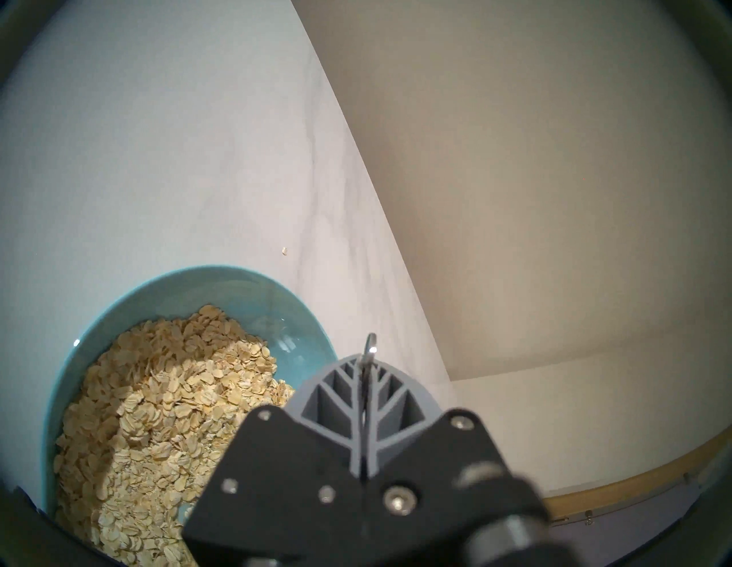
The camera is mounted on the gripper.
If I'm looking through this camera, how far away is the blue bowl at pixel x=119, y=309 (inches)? 3.7
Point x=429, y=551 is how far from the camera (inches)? 1.5
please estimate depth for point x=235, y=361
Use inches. 7.1
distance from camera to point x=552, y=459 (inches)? 36.9
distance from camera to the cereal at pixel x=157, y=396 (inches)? 4.7
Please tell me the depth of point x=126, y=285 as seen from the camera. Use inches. 5.2
